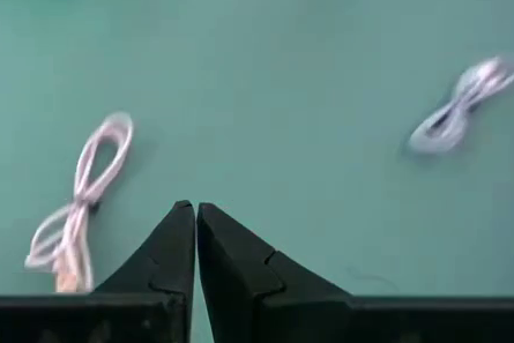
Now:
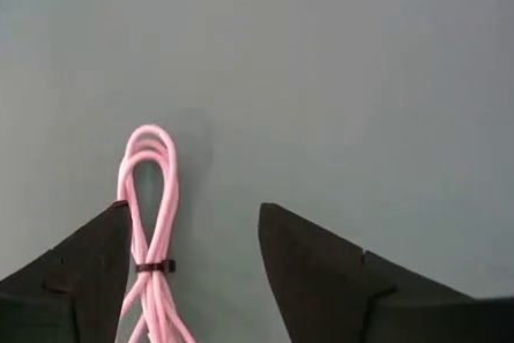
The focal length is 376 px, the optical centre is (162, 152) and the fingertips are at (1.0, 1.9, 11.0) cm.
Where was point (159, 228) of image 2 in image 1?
[101, 179]
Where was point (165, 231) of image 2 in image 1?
[104, 183]
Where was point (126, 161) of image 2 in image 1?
[97, 133]
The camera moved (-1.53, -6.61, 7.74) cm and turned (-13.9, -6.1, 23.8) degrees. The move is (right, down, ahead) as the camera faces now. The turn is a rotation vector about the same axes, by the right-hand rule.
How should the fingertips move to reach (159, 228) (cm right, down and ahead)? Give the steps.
Match in image 1: (101, 179)
Lens distortion: small
With the camera's turn undone = (101, 179) rotated by (13.9, 6.1, -23.8) degrees = (138, 104)
Parallax in y = 104 − 228 = -124 px
Pixels from centre = 104 − 152 = -48 px
Depth = (focal length × move down − pixels from centre × move ahead) / parallax = (376 × (-6.61) − (-48) × 7.74) / (-124) = (-2485.36 − (-371.52)) / (-124) = -2113.84 / (-124) = 17.0 cm
Right of the camera = (x − centre x) × depth / focal length = (159 − 162) × 17.0 / 376 = -0.1 cm
Down from the camera = (y − centre y) × depth / focal length = (228 − 152) × 17.0 / 376 = 3.4 cm
Offset = (right, down, depth) − fingertips = (-0.1, 3.4, 17.0) − (1.0, 1.9, 11.0) = (-1.1, 1.5, 6.0) cm
Between the fingers? no
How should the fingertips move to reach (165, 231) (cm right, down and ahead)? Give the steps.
Match in image 1: (104, 183)
Lens distortion: small
With the camera's turn undone = (104, 183) rotated by (13.9, 6.1, -23.8) degrees = (142, 106)
Parallax in y = 106 − 231 = -125 px
Pixels from centre = 106 − 152 = -46 px
Depth = (focal length × move down − pixels from centre × move ahead) / parallax = (376 × (-6.61) − (-46) × 7.74) / (-125) = (-2485.36 − (-356.04)) / (-125) = -2129.32 / (-125) = 17.0 cm
Right of the camera = (x − centre x) × depth / focal length = (165 − 162) × 17.0 / 376 = 0.1 cm
Down from the camera = (y − centre y) × depth / focal length = (231 − 152) × 17.0 / 376 = 3.6 cm
Offset = (right, down, depth) − fingertips = (0.1, 3.6, 17.0) − (1.0, 1.9, 11.0) = (-0.9, 1.7, 6.0) cm
Between the fingers? no
